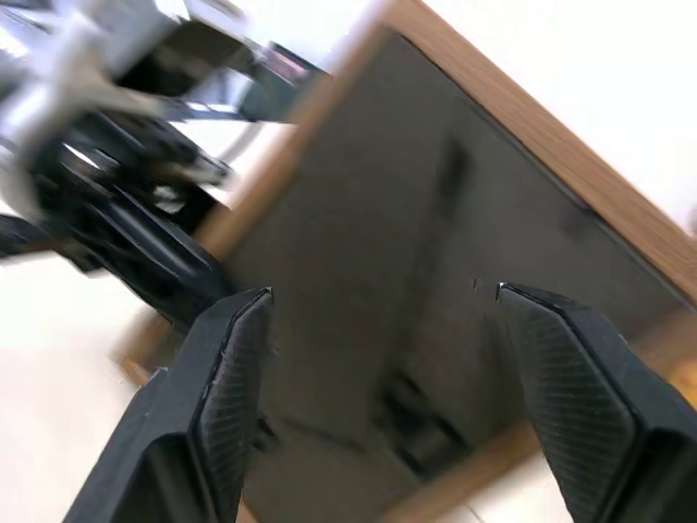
The surface at (211,206) is farther from the camera than the surface at (657,252) by 2.6 in.
Measured point to point, the surface at (301,137) and the surface at (657,252) are 4.7 in apart.
From the lens, the surface at (332,227) is about 6.3 in away.
